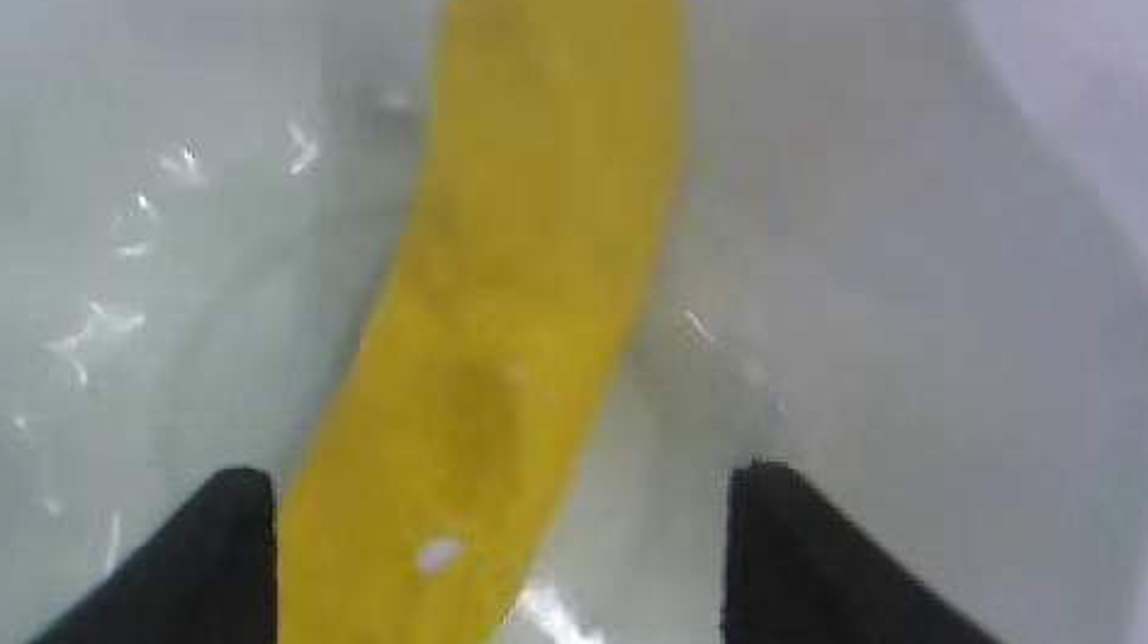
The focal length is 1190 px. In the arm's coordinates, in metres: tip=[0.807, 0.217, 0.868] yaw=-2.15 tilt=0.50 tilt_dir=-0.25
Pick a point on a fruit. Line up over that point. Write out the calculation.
Fruit: at (514, 324)
Going straight down, the gripper lands at: (567, 485)
Offset right in the picture ≈ -0.007 m
Offset up in the picture ≈ 0.024 m
Picture right, in the arm's axes = (cos(yaw), sin(yaw)) = (cos(-2.15), sin(-2.15)) = (-0.547, -0.837)
Picture up, in the arm's axes = (-sin(yaw), cos(yaw)) = (0.837, -0.547)
Move = offset right * picture right + offset up * picture up = -0.007 * (-0.547, -0.837) + 0.024 * (0.837, -0.547) = (0.024, -0.007) m
Target = tip + move = (0.807, 0.217) + (0.024, -0.007) = (0.831, 0.210) m
Length of the move = sqrt(0.024^2 + (-0.007)^2) = 0.025 m
Lined up before moving (within 0.02 m)? 0.025 >= 0.02, so no
